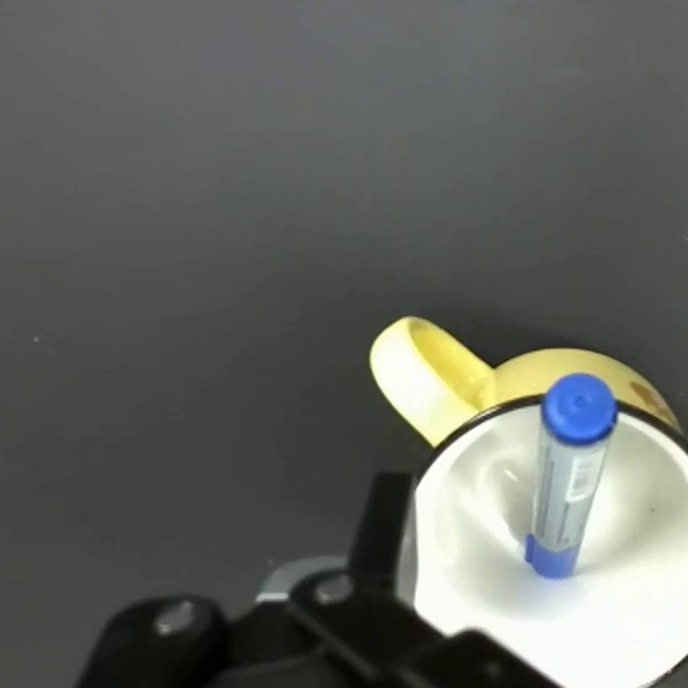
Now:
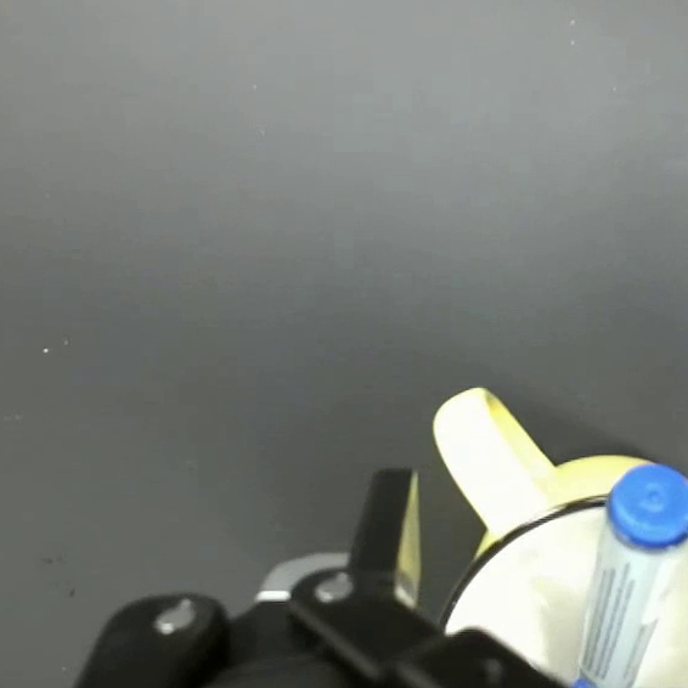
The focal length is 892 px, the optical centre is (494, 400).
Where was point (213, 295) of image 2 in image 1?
[171, 266]
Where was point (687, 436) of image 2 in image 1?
[615, 322]
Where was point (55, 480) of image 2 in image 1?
[74, 449]
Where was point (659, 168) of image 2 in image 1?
[549, 78]
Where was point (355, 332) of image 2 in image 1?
[303, 277]
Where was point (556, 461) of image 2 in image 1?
[494, 364]
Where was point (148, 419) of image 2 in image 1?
[141, 384]
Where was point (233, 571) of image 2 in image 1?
[244, 501]
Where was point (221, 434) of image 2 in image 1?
[207, 387]
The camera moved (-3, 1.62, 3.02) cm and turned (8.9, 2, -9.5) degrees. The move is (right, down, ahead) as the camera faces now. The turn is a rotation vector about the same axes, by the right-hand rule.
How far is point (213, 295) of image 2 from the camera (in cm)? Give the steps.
In image 1: (171, 266)
Lens distortion: small
With the camera's turn undone = (171, 266) rotated by (-8.9, -2, 9.5) degrees = (156, 350)
Parallax in x = 156 - 213 = -57 px
Pixels from centre = 156 - 494 = -338 px
Depth = (focal length * move right - pixels from centre * move ahead) / parallax = (892 * (-3) - (-338) * 3.02) / (-57) = (-2676 - (-1020.76)) / (-57) = -1655.24 / (-57) = 29.0 cm
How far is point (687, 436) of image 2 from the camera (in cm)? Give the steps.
In image 1: (615, 322)
Lens distortion: small
With the camera's turn undone = (615, 322) rotated by (-8.9, -2, 9.5) degrees = (583, 479)
Parallax in x = 583 - 687 = -104 px
Pixels from centre = 583 - 494 = 89 px
Depth = (focal length * move right - pixels from centre * move ahead) / parallax = (892 * (-3) - 89 * 3.02) / (-104) = (-2676 - 268.78) / (-104) = -2944.78 / (-104) = 28.3 cm
